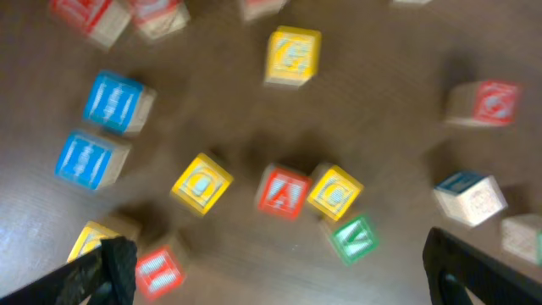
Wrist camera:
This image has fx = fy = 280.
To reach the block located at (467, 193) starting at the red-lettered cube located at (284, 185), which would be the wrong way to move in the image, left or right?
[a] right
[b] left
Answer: b
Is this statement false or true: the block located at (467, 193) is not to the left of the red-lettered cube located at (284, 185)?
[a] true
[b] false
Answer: a
